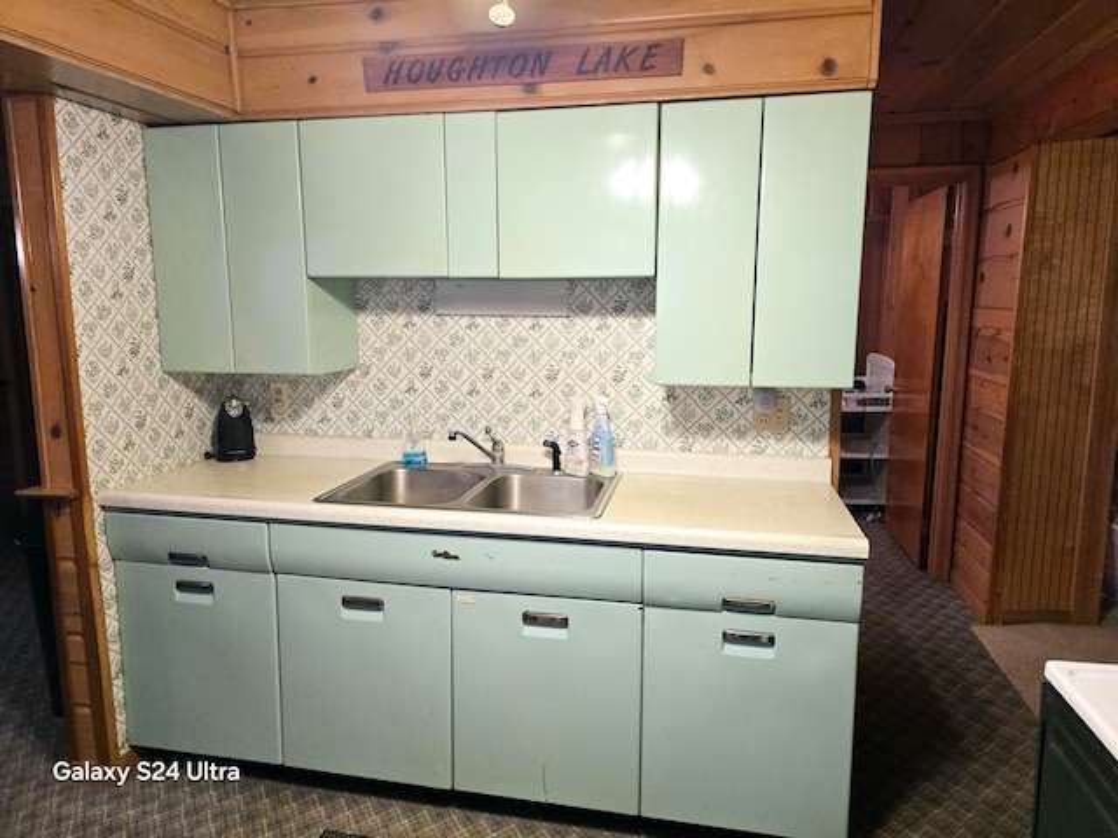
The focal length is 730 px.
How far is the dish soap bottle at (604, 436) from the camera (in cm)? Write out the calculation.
Edge pixels: (602, 395), (602, 477)
Physical size ≈ 25.9 cm
Size in the image = 477 − 395 = 82 px
Depth = focal length × physical size ÷ size in the image = 730 × 25.9 ÷ 82 = 230.6 cm
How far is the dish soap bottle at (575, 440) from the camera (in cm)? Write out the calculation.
Edge pixels: (575, 395), (575, 476)
Physical size ≈ 25.7 cm
Size in the image = 476 − 395 = 81 px
Depth = focal length × physical size ÷ size in the image = 730 × 25.7 ÷ 81 = 231.6 cm
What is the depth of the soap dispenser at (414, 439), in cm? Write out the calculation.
Edge pixels: (414, 417), (413, 468)
Physical size ≈ 17.9 cm
Size in the image = √((414 − 413)² + (468 − 417)²) = 51 px
Depth = focal length × physical size ÷ size in the image = 730 × 17.9 ÷ 51 = 256.2 cm
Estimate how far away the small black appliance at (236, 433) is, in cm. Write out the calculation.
Edge pixels: (233, 396), (233, 461)
Physical size ≈ 23.1 cm
Size in the image = 461 − 396 = 65 px
Depth = focal length × physical size ÷ size in the image = 730 × 23.1 ÷ 65 = 259.4 cm
